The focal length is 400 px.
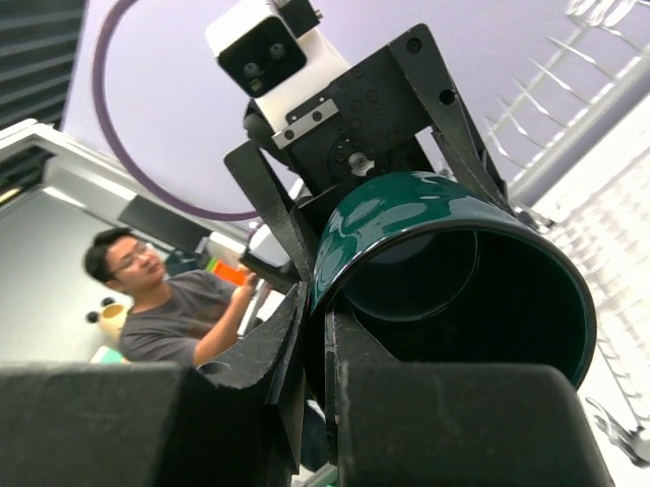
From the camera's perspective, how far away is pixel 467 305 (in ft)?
0.60

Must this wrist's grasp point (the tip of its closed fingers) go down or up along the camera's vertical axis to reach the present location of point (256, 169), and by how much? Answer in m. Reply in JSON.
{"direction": "up", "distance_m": 0.059}

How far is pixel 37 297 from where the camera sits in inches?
96.50

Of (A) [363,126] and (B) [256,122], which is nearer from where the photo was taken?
(A) [363,126]

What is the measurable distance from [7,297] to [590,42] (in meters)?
3.03

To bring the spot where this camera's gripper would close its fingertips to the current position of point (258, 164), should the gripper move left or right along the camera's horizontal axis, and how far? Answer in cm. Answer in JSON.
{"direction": "left", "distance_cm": 3.7}

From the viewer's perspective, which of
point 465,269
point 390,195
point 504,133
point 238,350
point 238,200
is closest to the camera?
point 238,350

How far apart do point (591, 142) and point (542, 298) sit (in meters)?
0.69

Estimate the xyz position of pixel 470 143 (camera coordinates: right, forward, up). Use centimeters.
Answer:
(6.5, 18.7, 4.6)

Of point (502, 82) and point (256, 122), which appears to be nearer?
point (256, 122)

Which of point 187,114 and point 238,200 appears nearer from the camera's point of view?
point 187,114

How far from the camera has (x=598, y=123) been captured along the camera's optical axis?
67.9cm

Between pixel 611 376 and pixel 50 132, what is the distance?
1.04m

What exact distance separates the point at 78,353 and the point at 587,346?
2822mm

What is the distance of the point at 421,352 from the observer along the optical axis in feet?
0.57

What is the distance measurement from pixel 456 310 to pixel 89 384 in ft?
0.56

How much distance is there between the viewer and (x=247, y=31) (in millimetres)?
204

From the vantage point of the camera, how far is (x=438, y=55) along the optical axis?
200mm

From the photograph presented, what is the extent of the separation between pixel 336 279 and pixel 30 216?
339.3cm

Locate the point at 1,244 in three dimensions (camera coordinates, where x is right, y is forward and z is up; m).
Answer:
(-2.154, 2.560, -0.020)

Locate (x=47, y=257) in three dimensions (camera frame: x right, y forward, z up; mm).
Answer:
(-1908, 2632, -108)

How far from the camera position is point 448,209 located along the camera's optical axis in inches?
4.57

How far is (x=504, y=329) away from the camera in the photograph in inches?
6.28

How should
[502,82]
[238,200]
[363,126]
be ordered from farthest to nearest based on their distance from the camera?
[238,200]
[502,82]
[363,126]

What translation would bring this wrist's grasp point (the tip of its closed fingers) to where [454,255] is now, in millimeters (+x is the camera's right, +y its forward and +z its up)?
(63, 40, 12)

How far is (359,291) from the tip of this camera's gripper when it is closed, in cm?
4.4

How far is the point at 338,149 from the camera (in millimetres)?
245
